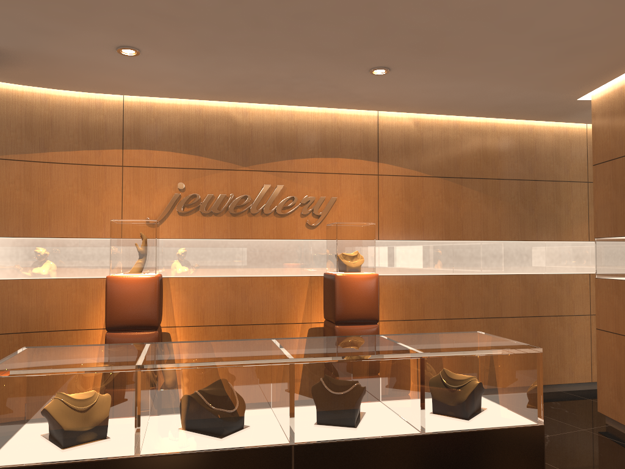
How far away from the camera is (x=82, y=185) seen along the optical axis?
18.0 ft

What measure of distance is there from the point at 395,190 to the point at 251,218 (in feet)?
5.57

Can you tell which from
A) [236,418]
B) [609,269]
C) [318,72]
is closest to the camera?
[236,418]

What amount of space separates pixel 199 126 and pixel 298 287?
2.04 m

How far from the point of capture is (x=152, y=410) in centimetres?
225

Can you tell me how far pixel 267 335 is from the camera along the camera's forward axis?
5856 mm

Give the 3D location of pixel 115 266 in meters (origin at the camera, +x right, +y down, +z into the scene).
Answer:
(-1.75, 0.28, 4.81)

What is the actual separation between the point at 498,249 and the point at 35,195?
16.8ft

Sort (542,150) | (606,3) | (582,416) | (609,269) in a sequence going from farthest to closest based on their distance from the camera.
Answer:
(542,150) > (582,416) > (609,269) > (606,3)

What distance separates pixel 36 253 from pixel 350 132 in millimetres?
3510

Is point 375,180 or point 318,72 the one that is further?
point 375,180

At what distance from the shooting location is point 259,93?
5.47 meters

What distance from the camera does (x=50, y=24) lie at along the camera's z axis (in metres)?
3.83

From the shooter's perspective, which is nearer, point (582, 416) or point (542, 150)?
point (582, 416)

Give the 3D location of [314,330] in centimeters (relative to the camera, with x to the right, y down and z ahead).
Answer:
(2, 106, 597)

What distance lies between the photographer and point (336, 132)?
6113 mm

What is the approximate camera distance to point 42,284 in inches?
209

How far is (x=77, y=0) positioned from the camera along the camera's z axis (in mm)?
3466

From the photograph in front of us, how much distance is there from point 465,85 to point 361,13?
1910 millimetres

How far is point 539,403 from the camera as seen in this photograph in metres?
2.65

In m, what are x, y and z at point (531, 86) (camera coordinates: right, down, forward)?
(2.12, -1.43, 5.24)

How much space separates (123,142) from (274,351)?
12.6ft

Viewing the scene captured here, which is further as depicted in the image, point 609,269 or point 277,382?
point 609,269
